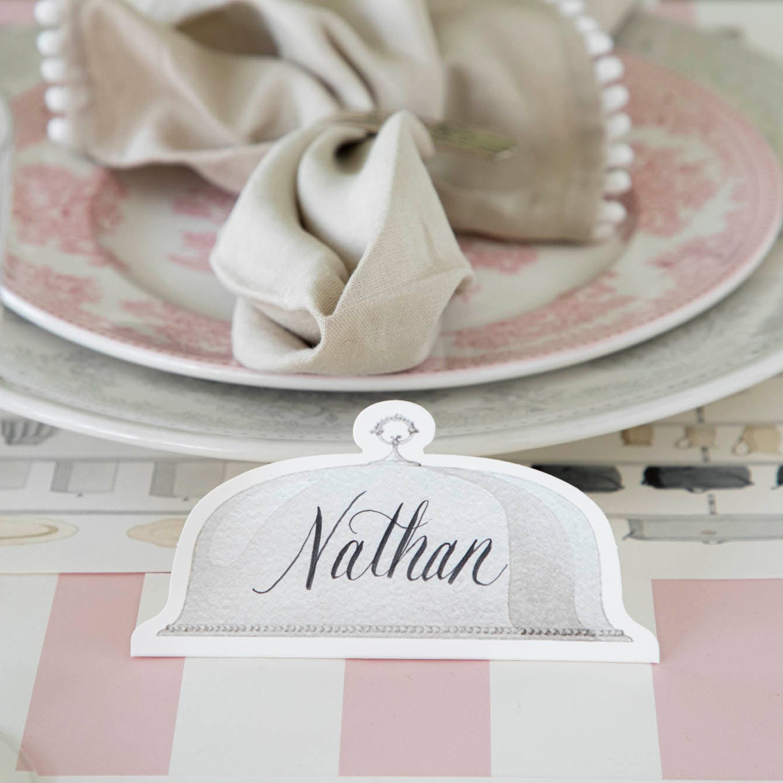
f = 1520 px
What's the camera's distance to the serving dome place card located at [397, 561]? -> 13.8 in.
